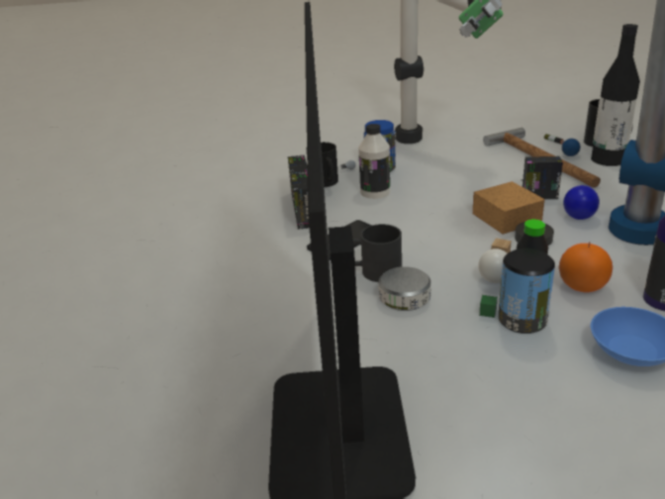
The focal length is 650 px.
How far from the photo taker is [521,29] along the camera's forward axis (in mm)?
2671

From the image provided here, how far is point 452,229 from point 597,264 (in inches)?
12.44

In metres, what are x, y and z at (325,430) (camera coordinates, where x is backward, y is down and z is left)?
(-0.810, 0.226, 0.009)

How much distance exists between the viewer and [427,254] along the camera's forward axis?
46.24 inches

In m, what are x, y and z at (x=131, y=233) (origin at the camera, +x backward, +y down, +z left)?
(-1.318, -0.033, 0.408)

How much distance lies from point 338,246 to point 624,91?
39.10 inches

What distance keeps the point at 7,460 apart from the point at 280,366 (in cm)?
36.4

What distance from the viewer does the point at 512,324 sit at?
0.959m

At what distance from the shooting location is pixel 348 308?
68.8cm

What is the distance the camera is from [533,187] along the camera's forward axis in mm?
1321

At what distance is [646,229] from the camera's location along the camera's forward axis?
113.9 cm

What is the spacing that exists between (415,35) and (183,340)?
92.9cm

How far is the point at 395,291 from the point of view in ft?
3.341

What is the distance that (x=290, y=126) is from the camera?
181.3 centimetres

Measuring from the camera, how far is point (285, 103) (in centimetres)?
199.3

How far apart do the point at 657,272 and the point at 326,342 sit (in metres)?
0.782

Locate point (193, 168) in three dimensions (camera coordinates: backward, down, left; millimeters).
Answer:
(-1589, -197, 340)
